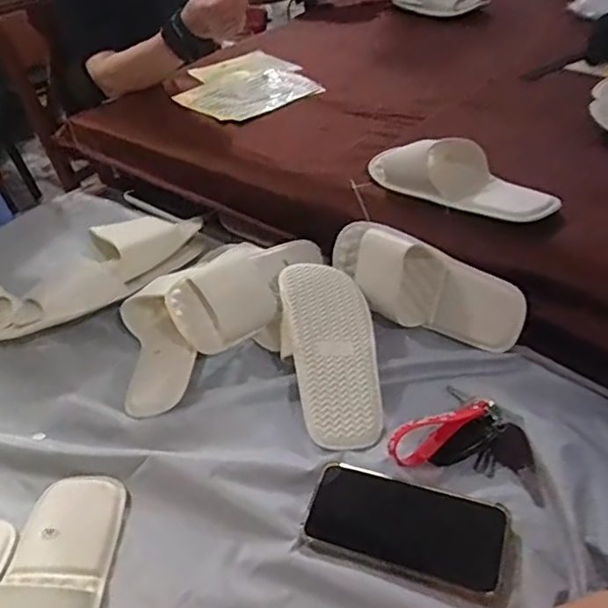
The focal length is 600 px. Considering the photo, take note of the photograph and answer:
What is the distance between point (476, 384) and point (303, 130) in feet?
1.585

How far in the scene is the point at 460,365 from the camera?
2.119 ft

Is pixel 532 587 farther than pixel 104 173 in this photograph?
No

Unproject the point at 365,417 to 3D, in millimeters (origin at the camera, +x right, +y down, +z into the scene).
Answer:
(61, 112, 590)

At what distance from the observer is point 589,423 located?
563 millimetres

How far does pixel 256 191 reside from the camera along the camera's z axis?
32.54 inches

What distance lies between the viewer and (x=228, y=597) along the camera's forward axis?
48.3 centimetres

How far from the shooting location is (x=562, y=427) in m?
0.559

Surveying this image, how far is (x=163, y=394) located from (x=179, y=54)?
653 millimetres

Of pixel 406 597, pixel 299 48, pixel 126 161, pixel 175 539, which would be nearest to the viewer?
pixel 406 597

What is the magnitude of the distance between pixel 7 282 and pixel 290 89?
55.3 cm

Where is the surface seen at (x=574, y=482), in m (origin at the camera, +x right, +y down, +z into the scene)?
(0.233, 0.154, 0.518)

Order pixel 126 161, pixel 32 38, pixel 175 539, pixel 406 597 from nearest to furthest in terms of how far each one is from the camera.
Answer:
1. pixel 406 597
2. pixel 175 539
3. pixel 126 161
4. pixel 32 38

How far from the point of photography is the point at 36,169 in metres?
2.362

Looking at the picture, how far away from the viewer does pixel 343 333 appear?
0.651 m

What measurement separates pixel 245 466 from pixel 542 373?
0.314 meters

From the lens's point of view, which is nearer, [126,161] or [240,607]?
[240,607]

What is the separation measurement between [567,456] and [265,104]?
0.701 meters

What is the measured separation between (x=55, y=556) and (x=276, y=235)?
0.488 metres

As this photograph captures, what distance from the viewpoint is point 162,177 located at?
92.4 centimetres

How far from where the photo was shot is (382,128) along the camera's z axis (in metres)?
0.897

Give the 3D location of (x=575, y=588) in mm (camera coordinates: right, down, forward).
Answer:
(209, 219, 463)

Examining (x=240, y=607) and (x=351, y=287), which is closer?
(x=240, y=607)
